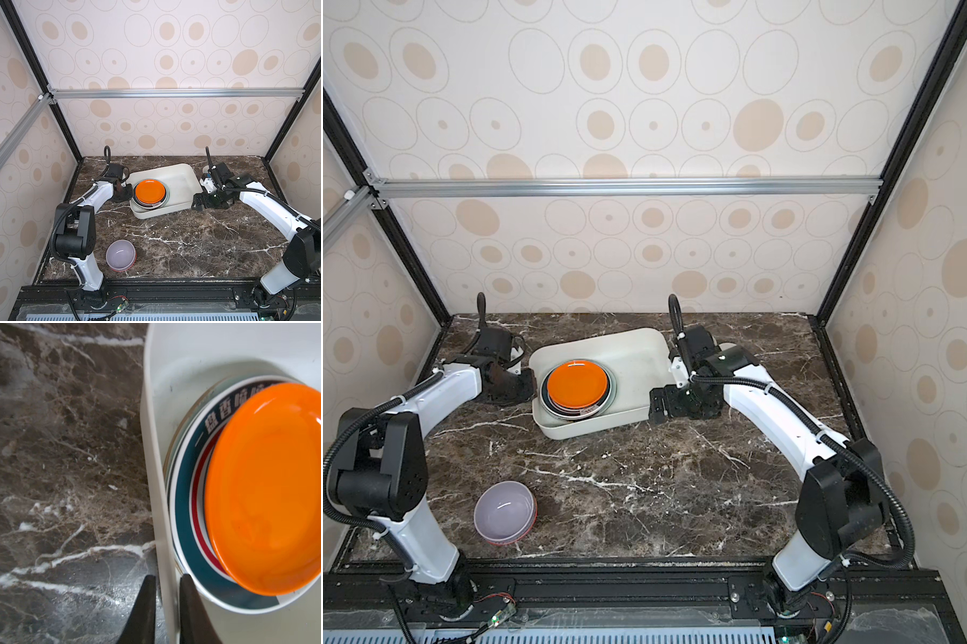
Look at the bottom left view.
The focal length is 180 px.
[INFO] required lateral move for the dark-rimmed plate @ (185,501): right
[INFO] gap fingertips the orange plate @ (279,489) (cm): 12
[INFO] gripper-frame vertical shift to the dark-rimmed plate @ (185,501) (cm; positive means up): 2
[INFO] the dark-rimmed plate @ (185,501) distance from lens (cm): 13
